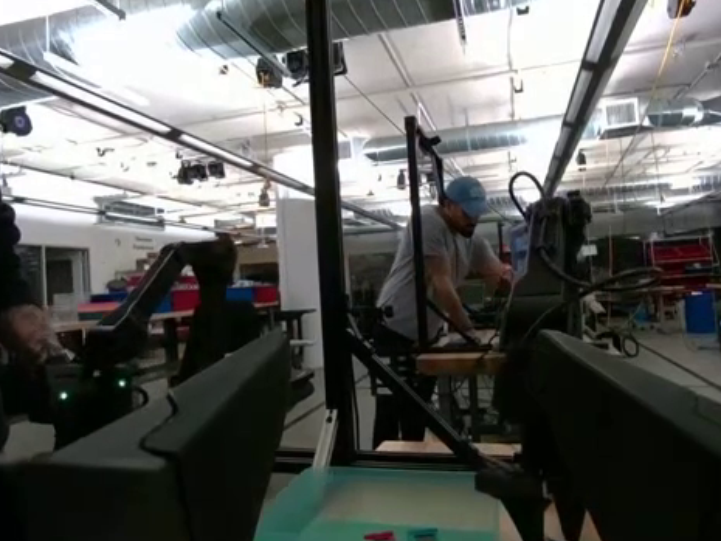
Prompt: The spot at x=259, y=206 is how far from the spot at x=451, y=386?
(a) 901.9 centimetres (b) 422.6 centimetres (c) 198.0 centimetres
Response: (b)

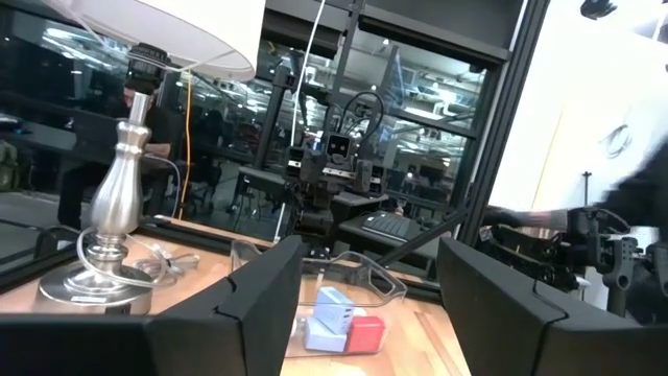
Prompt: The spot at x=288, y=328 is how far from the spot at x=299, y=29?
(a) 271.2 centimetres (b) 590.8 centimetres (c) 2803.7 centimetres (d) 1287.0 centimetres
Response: (a)

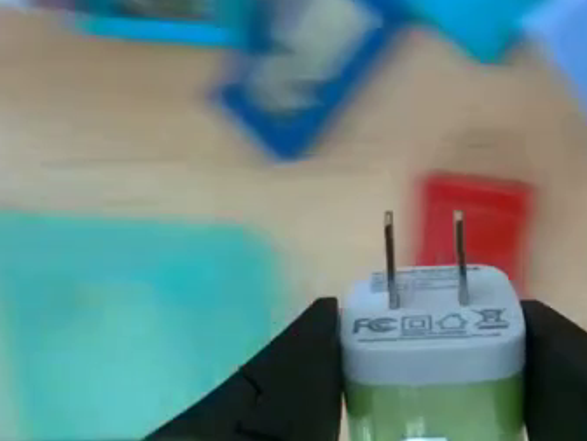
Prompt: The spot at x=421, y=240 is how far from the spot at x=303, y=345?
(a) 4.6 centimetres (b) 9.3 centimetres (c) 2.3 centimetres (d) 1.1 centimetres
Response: (b)

